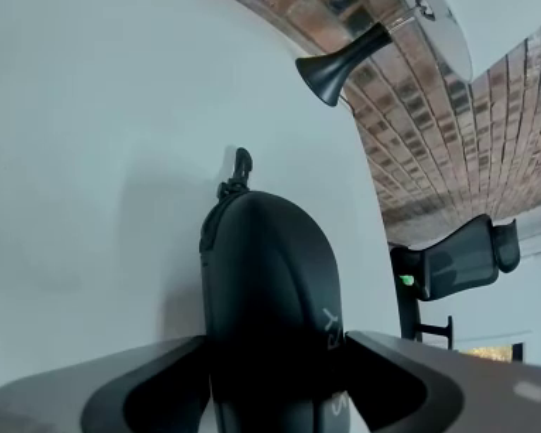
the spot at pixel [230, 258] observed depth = 9.8 centimeters
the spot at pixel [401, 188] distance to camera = 91.3 centimeters
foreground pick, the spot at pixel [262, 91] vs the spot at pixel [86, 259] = the spot at pixel [86, 259]
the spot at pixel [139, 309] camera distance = 8.4 centimeters
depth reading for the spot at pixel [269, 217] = 10.0 centimeters
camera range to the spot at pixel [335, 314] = 10.2 centimeters
